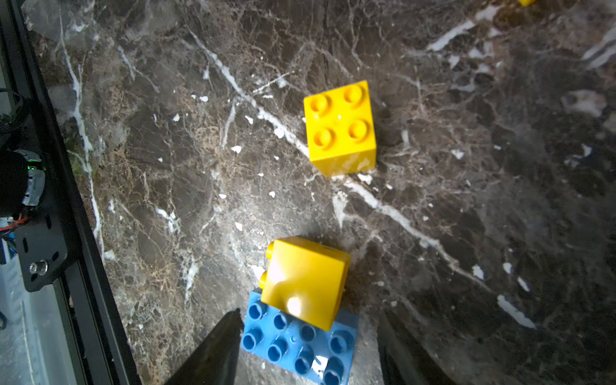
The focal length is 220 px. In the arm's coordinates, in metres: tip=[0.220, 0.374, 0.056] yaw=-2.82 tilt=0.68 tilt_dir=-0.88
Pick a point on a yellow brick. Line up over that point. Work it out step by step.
Yellow brick: at (304, 277)
Going straight down, the gripper lands at: (313, 311)
Gap right in the image ≈ -0.004 m
Gap up in the image ≈ 0.015 m
Image right, in the arm's axes = (cos(yaw), sin(yaw)) = (cos(-2.82), sin(-2.82)) = (-0.949, -0.316)
Image up, in the arm's axes = (-sin(yaw), cos(yaw)) = (0.316, -0.949)
Move = gap right * image right + gap up * image up = -0.004 * (-0.949, -0.316) + 0.015 * (0.316, -0.949) = (0.009, -0.013) m
New position = tip + move = (0.220, 0.374) + (0.009, -0.013) = (0.229, 0.361) m
Distance to move = sqrt(0.009^2 + (-0.013)^2) = 0.016 m
Lined up before moving (within 0.02 m)? 0.016 < 0.02, so yes
